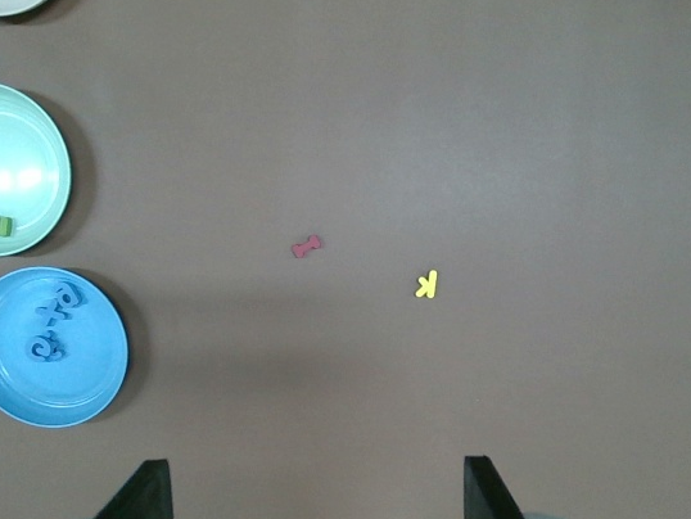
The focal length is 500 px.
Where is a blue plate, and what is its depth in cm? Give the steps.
Pixel: (48, 352)
Edges: (47, 267), (47, 427)
Apparent size = 427 - 267 = 160 px
True size ≈ 19.8 cm
Depth = focal length * true size / apparent size = 500 * 19.8 / 160 = 61.9 cm
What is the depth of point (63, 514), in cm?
64.8
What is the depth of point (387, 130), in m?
0.576
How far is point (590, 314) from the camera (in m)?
0.595
